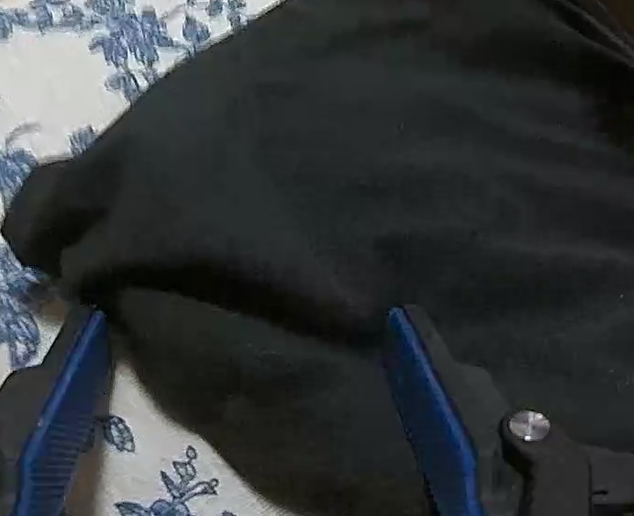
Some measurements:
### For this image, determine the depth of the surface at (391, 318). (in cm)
12.1

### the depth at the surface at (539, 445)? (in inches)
3.1

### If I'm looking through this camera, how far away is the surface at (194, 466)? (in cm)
11.9

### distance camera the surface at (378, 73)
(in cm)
16.8

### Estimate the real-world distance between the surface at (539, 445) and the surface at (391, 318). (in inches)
1.9

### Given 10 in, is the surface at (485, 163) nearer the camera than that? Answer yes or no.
yes

